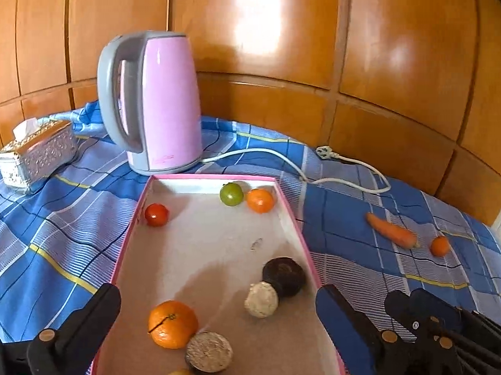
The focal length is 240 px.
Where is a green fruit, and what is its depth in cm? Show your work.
Pixel: (232, 193)
Endpoints: (227, 183), (235, 206)
Span in pixels = √((235 − 227)² + (206 − 183)²) = 24 px
Real span ≈ 3.4 cm
Depth = focal length × real span ÷ span in pixels = 240 × 3.4 ÷ 24 = 34.0 cm
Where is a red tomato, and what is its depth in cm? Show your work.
Pixel: (156, 214)
Endpoints: (143, 215), (169, 215)
Span in pixels = 169 − 143 = 26 px
Real span ≈ 3.2 cm
Depth = focal length × real span ÷ span in pixels = 240 × 3.2 ÷ 26 = 29.5 cm
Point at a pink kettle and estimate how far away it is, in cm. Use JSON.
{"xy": [158, 104], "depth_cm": 31.8}
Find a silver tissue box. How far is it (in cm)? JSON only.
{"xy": [36, 157], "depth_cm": 34.3}
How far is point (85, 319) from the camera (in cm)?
7.4
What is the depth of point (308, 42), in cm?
36.7
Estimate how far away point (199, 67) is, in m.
0.468
